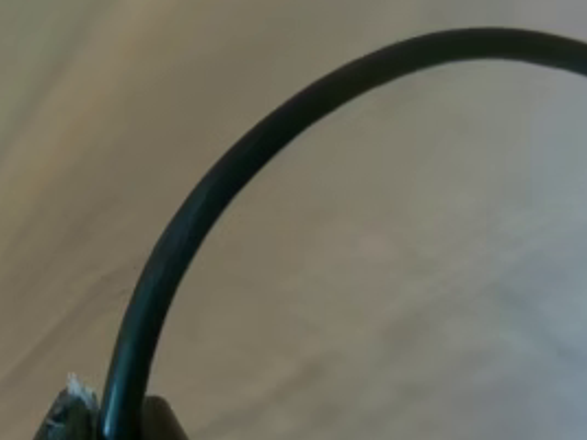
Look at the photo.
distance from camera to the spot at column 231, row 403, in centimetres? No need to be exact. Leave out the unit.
32
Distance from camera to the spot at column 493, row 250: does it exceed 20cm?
yep
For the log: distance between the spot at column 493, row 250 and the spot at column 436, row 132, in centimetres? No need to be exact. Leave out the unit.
4
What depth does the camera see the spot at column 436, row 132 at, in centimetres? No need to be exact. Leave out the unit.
26
